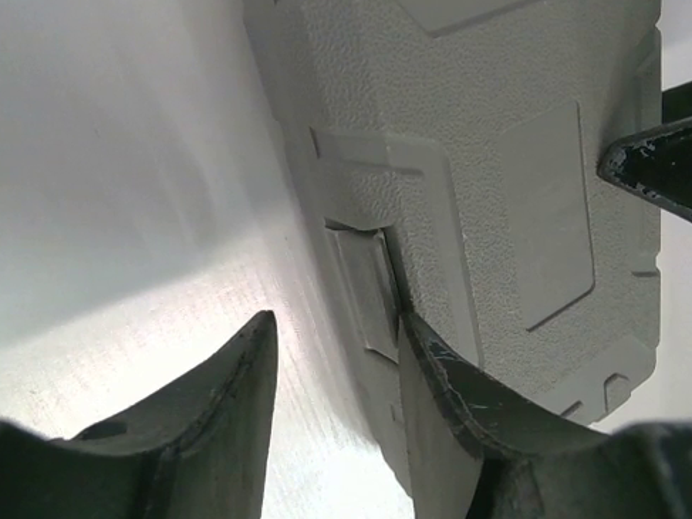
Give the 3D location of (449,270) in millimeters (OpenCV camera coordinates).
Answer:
(27, 3, 147)

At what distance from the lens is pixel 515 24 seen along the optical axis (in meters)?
0.134

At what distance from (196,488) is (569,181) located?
137 mm

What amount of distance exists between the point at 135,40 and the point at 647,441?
0.463 ft

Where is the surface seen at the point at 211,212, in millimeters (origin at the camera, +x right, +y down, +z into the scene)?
(-39, -14, 159)

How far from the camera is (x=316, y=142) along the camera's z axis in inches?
5.23

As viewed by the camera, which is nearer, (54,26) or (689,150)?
(54,26)

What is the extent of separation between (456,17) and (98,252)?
10.8 centimetres

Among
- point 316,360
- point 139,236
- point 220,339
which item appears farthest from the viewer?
point 316,360

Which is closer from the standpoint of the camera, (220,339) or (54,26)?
(54,26)

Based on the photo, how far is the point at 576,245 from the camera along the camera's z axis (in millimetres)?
175

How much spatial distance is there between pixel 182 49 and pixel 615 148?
127mm

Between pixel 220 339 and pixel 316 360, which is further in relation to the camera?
pixel 316 360

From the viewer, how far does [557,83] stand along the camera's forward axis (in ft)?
0.483

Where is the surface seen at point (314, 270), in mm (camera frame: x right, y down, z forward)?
(-10, 4, 182)

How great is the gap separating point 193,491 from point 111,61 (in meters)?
0.111

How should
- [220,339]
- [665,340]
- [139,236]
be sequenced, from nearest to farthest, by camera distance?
[139,236] → [220,339] → [665,340]

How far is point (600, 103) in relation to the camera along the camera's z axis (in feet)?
0.522

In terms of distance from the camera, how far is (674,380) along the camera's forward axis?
335mm

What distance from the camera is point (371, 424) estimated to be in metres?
0.209

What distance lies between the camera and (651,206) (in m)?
0.193

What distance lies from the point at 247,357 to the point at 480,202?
0.074 metres

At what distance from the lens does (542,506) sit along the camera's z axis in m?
0.050
